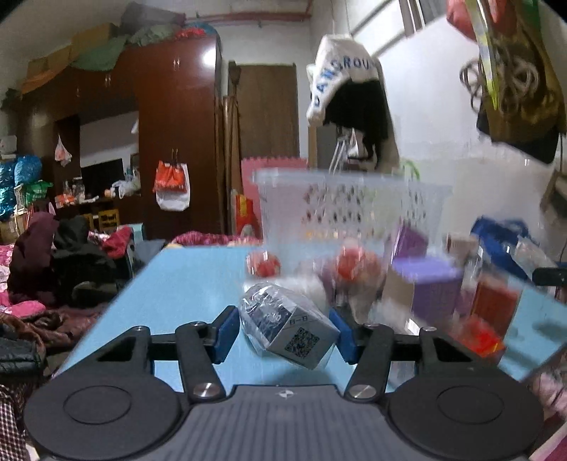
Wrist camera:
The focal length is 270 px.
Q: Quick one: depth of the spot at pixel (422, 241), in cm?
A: 23.8 cm.
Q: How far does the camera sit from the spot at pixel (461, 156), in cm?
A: 81.1 cm.
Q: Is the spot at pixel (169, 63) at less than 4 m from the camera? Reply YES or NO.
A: YES.
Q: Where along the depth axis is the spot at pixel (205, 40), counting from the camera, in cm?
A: 187.1 cm.
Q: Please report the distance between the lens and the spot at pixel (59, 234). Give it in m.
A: 0.803 m.
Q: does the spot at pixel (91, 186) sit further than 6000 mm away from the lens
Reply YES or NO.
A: NO.
